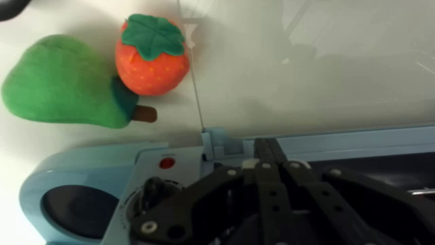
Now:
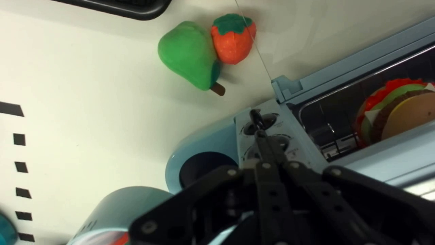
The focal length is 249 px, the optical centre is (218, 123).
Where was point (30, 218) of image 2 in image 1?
out of view
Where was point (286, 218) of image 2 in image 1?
on the gripper
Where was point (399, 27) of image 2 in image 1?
[359, 120]
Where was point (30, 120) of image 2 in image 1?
out of view
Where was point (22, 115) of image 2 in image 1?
out of view
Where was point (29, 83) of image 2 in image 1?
out of view
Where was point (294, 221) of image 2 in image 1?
on the gripper
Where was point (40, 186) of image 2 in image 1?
out of view
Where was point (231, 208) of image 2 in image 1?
on the gripper
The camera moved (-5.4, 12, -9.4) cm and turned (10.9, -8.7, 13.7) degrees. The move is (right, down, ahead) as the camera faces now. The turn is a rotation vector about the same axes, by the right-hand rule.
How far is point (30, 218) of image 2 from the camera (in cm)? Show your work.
Same point in image 1: out of view, so can't triangulate
Depth by eye ≈ 44.5 cm
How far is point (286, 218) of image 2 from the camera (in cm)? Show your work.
Same point in image 1: it moves with the camera, so can't triangulate
Depth by eye ≈ 8.3 cm
